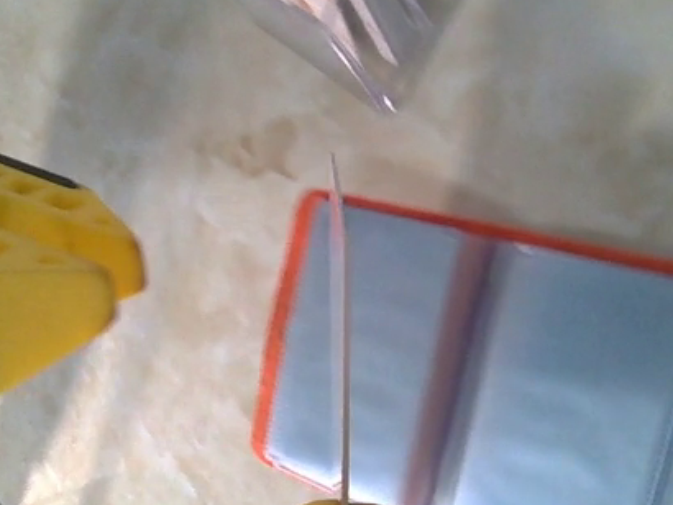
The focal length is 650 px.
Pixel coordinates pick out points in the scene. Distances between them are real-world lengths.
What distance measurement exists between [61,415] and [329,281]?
277 mm

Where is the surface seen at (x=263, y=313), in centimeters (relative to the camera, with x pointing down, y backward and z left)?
(2.7, -28.2, 3.2)

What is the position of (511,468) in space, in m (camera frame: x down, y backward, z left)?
(0.062, -0.182, -0.050)

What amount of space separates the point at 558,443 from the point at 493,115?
4.13 inches

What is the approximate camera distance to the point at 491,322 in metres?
0.190

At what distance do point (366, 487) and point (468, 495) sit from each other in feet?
0.118

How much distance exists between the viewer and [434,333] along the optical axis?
0.197 metres

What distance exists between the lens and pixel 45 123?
46.6 centimetres

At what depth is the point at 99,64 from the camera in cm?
41.3

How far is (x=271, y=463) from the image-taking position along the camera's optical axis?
22.8cm

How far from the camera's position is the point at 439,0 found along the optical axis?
0.224 metres

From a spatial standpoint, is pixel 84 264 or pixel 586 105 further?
pixel 586 105

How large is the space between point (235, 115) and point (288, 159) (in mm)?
47

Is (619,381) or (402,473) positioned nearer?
(619,381)

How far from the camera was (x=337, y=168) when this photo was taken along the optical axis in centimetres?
25.8

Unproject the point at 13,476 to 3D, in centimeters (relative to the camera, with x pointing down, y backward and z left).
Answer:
(16.2, -45.5, 23.3)

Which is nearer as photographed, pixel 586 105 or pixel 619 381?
pixel 619 381

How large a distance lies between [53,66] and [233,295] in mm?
273

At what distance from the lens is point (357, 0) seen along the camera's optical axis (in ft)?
0.681

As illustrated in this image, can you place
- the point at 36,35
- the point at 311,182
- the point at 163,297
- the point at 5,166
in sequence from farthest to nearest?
the point at 36,35
the point at 163,297
the point at 311,182
the point at 5,166

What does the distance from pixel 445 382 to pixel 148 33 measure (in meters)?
0.279

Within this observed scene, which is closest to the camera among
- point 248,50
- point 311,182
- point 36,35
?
point 311,182

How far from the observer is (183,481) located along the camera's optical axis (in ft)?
1.025
